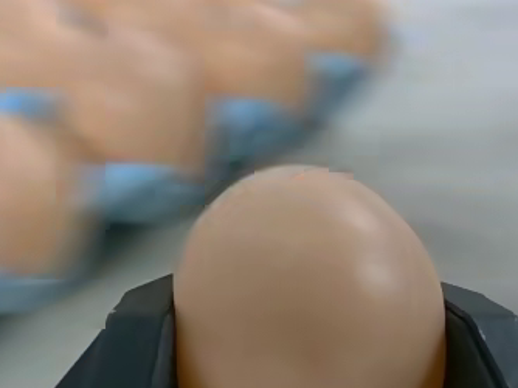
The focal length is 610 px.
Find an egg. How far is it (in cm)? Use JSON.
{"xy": [307, 289], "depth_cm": 7.6}
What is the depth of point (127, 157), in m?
0.165
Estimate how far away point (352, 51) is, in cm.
22.3
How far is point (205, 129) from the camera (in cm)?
17.8
